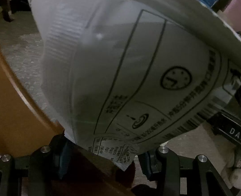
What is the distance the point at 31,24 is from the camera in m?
0.656

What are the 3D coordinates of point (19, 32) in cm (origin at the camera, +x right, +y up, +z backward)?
(-60.1, 39.3, -59.8)

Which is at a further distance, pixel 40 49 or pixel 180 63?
pixel 40 49

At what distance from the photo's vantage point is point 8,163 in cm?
6.0

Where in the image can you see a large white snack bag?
(128, 70)

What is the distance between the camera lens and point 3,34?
0.541 metres

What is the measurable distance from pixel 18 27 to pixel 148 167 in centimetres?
96.8

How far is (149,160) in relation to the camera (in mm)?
86

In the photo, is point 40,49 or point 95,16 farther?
point 40,49

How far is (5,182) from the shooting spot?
0.154 feet

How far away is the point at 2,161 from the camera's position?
0.059 meters

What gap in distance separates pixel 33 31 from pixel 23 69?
0.285 m

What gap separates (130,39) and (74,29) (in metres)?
0.020

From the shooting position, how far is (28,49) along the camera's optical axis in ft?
1.945

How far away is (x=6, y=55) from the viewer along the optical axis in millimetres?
518

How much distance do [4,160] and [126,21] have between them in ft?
0.349

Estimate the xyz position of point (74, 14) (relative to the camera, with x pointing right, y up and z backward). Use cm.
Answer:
(-1.6, 3.0, -4.0)
